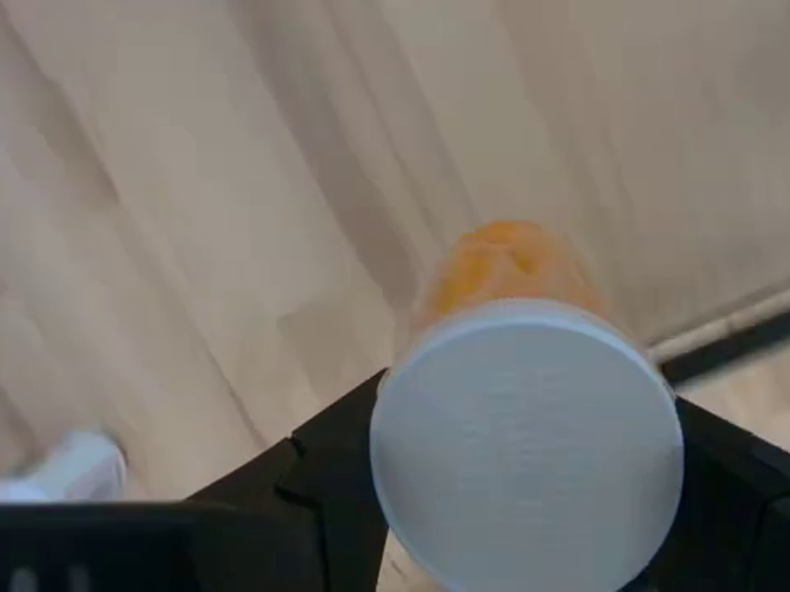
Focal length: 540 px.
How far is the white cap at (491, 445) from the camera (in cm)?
7.6
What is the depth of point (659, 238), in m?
0.182
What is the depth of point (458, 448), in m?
0.077
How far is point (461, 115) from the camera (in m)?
0.314
